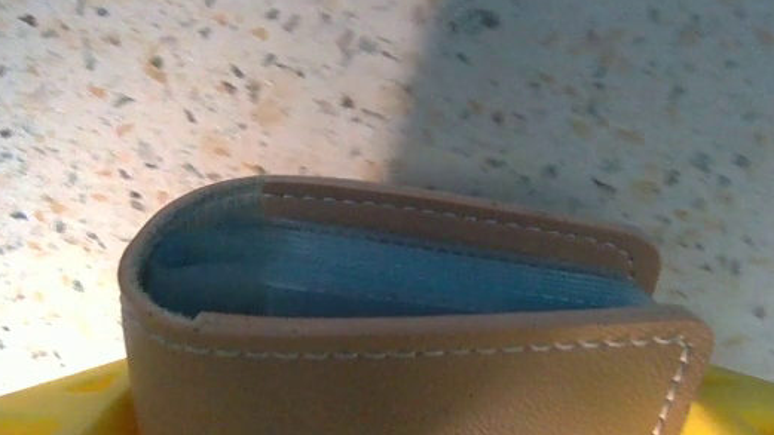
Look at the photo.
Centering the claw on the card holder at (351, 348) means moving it 0.5cm to the left and 3.0cm up.
